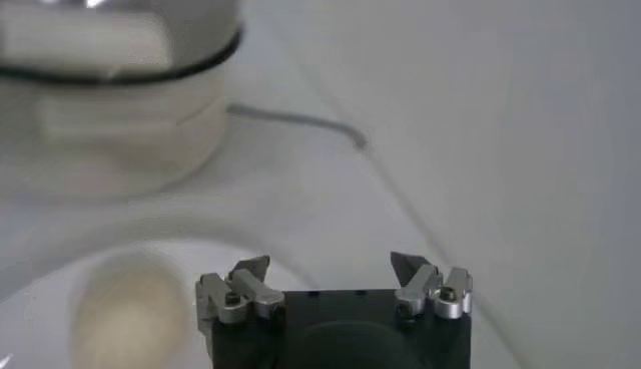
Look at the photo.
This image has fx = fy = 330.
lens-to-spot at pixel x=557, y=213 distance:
31.6 centimeters
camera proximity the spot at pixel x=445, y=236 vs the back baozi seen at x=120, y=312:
The back baozi seen at x=120, y=312
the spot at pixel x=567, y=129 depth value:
29.6 centimeters
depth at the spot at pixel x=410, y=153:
45.3 centimeters
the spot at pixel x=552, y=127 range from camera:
30.6 centimeters
